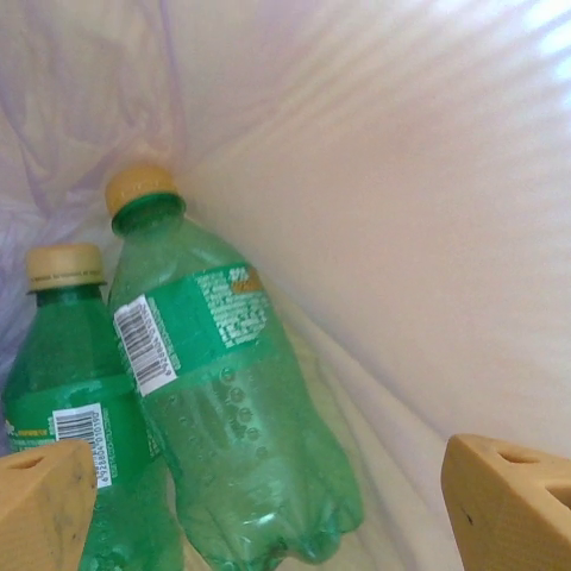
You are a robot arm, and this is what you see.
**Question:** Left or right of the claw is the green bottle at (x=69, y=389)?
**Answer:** left

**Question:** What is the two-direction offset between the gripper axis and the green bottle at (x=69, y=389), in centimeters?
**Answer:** left 7.6, down 4.2

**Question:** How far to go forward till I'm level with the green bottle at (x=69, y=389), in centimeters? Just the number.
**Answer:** 7.5

